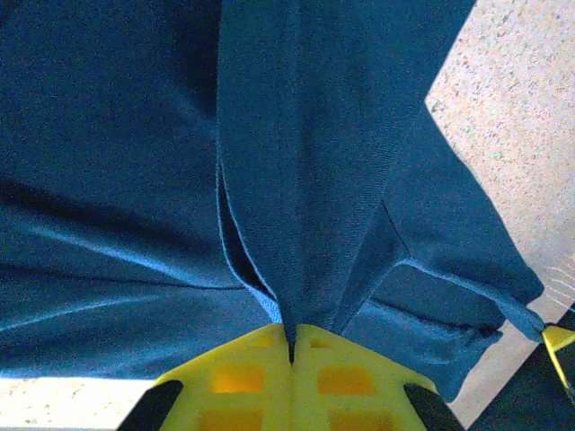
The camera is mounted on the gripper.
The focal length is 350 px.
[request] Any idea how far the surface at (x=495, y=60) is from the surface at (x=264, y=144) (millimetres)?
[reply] 189mm
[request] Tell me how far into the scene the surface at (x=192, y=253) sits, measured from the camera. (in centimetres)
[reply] 17.9cm
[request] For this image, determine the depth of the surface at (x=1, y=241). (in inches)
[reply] 5.5in
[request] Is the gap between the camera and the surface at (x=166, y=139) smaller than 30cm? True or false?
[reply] true
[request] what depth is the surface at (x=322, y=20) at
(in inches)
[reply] 6.3in
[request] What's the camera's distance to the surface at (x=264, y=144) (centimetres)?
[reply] 15.6cm
